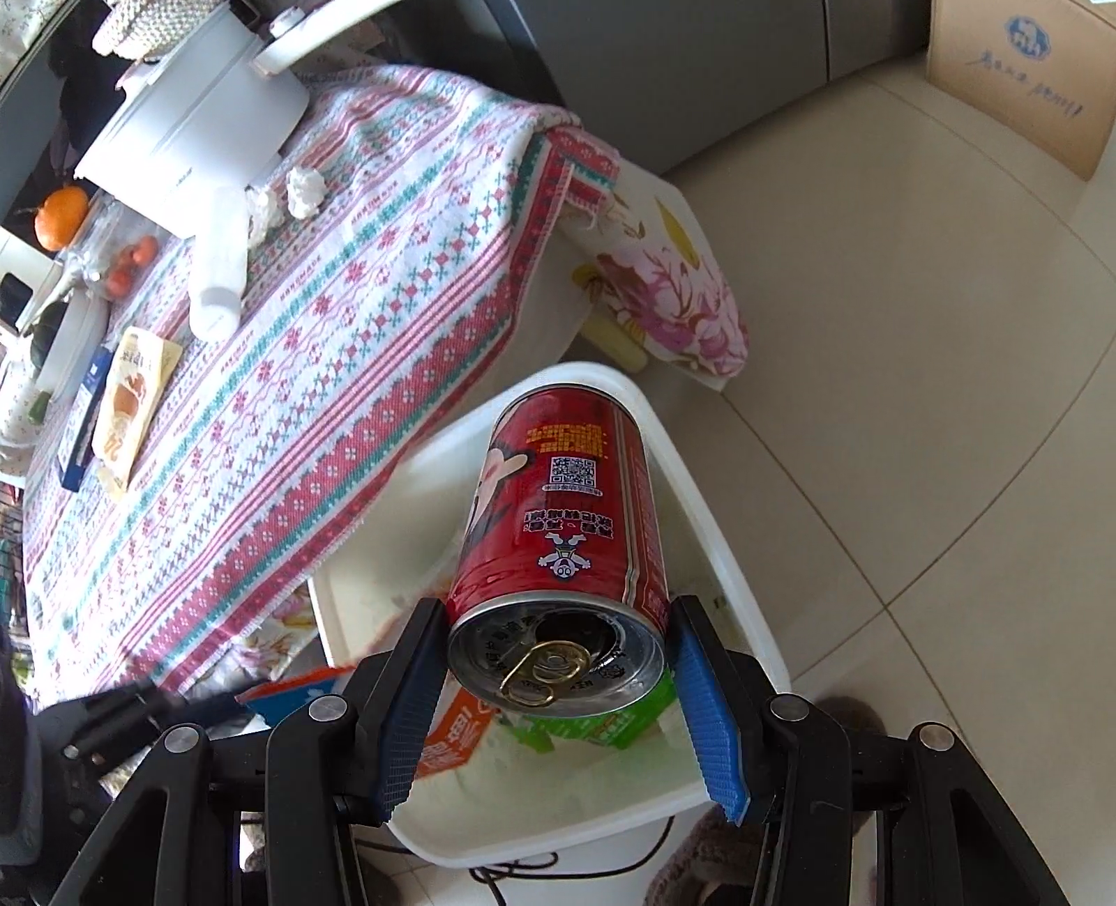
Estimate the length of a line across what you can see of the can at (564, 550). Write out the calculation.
Real size: about 4.0 cm
Endpoints: (462, 544), (661, 556)
Size in the image = sqrt((661 - 462)^2 + (556 - 544)^2) = 199 px
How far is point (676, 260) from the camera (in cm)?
34.7
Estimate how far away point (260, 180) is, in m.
0.395
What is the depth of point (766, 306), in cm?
51.2
